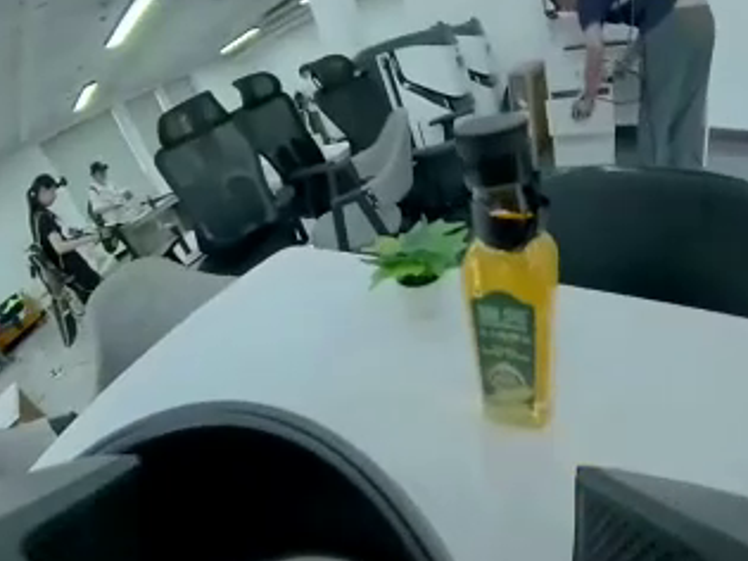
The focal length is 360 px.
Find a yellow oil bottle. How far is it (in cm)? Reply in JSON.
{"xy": [511, 272], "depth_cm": 17.2}
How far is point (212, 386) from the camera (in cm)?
40.9
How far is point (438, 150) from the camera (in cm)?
133.4
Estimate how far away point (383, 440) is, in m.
0.284
